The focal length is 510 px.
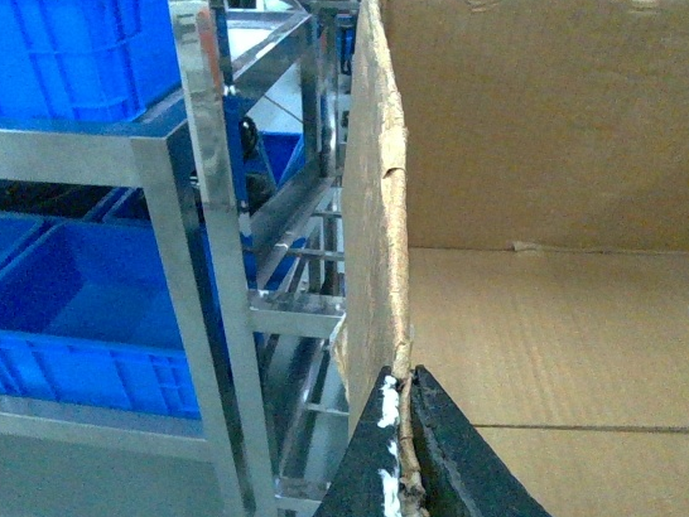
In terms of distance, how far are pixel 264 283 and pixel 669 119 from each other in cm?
52.0

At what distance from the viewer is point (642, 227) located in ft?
1.205

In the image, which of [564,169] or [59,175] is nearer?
[564,169]

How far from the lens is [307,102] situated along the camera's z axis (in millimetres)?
1106

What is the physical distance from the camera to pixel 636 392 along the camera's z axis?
0.998ft

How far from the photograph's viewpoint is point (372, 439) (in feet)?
0.249

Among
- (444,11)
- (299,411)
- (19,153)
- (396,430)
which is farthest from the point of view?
(299,411)

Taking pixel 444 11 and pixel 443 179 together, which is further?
pixel 443 179

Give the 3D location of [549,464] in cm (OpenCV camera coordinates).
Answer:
(11.1, 11.3, 27.2)

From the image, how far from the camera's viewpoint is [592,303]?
0.350 meters

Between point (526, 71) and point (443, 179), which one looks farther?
point (443, 179)

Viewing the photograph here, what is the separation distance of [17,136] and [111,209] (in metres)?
0.616

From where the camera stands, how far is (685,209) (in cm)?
35.5

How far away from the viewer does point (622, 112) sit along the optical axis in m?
0.297

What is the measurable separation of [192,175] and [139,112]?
0.110 meters

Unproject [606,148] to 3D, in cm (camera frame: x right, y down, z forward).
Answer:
(16.4, -7.0, 31.7)

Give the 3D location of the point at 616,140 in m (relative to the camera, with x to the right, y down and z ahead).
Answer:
(0.169, -0.073, 0.312)

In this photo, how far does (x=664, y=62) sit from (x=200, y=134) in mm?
394

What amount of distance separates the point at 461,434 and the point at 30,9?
61.5 cm

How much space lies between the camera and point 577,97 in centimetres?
28.9

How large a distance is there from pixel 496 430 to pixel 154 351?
626mm

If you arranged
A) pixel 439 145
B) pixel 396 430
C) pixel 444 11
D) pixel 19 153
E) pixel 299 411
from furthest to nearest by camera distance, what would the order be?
pixel 299 411, pixel 19 153, pixel 439 145, pixel 444 11, pixel 396 430

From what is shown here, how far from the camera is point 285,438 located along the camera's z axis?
3.210 feet
